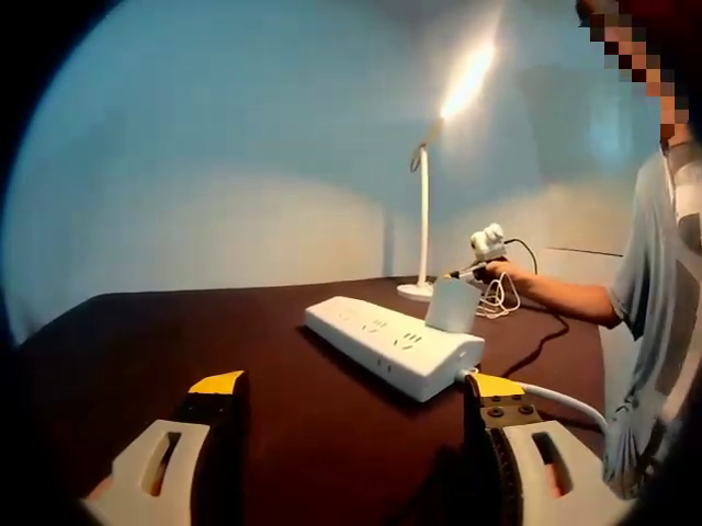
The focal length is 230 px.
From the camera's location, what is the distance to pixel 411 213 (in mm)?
893

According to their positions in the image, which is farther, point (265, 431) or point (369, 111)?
point (369, 111)

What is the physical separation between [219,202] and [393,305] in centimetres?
48.1

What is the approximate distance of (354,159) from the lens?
2.323ft

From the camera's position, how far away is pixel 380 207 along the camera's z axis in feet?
2.597

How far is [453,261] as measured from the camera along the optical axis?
92.9cm

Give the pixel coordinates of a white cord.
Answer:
(559, 397)

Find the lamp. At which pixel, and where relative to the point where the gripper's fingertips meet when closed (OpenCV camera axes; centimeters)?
[423, 219], offset (18.3, -18.3, 46.1)

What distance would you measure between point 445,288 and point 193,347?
0.966ft

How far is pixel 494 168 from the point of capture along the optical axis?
0.722m

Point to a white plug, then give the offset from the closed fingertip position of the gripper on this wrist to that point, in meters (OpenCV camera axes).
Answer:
[452,305], offset (0.099, -0.015, 0.091)

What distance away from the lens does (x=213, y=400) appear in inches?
2.80

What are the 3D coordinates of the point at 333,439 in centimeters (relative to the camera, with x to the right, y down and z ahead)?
(-1.3, 10.4, 11.3)

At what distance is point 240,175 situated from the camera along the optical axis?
509 millimetres

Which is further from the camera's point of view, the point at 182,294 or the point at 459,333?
the point at 182,294

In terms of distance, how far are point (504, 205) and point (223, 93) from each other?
999 mm

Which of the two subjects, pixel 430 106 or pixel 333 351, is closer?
pixel 333 351

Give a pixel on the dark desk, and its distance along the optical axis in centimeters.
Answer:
(219, 329), 28.4 centimeters

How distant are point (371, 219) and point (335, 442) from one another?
718 mm

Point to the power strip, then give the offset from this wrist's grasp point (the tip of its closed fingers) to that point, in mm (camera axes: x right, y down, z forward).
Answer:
(393,347), offset (34, 16, 63)

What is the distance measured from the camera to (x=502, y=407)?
0.067 metres

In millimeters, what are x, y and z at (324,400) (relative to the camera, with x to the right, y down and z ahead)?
(-24, 101, 157)
